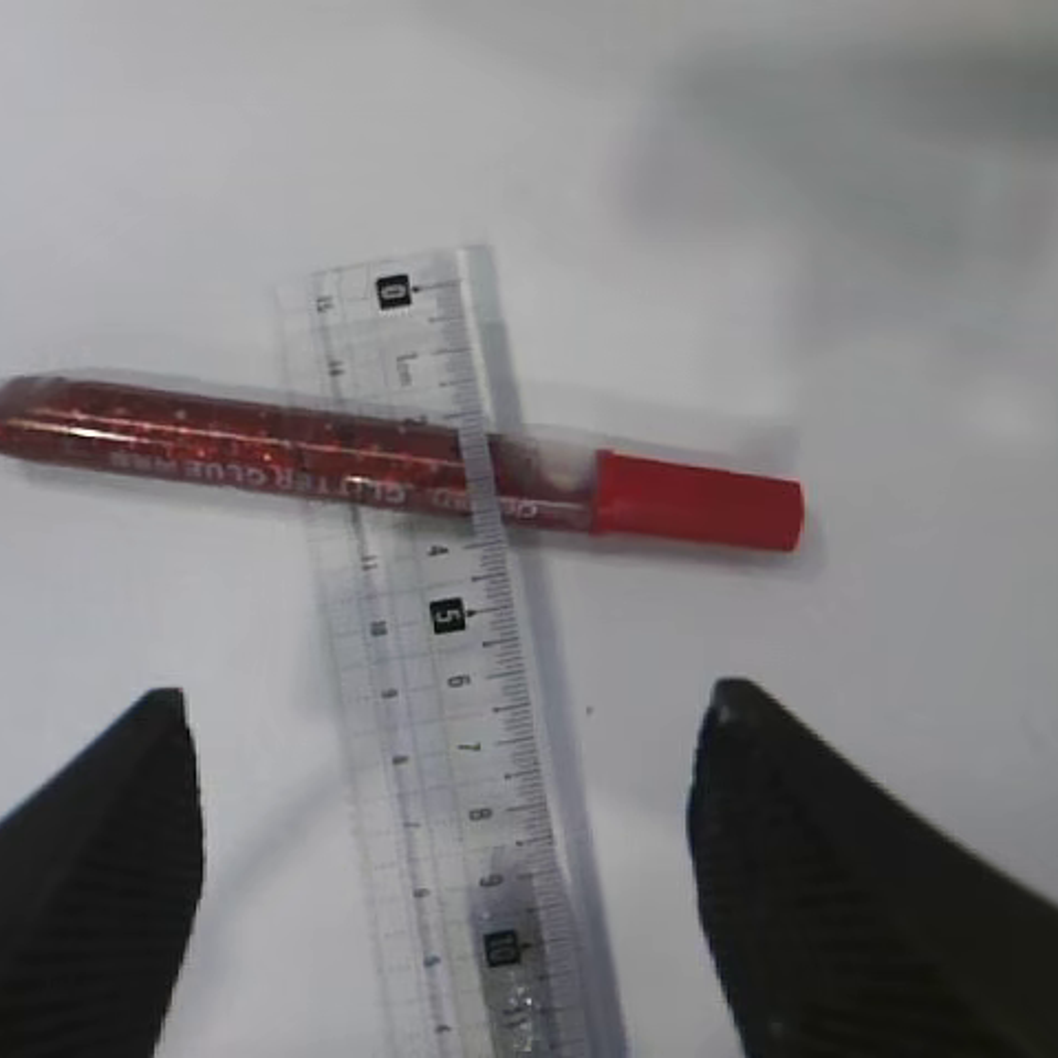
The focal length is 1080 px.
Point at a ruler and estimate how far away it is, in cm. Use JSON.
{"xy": [488, 975], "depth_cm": 16.9}
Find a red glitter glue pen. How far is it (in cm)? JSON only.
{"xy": [58, 419], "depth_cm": 16.6}
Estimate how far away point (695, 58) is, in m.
0.181
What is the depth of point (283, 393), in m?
0.178
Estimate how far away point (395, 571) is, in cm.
16.9
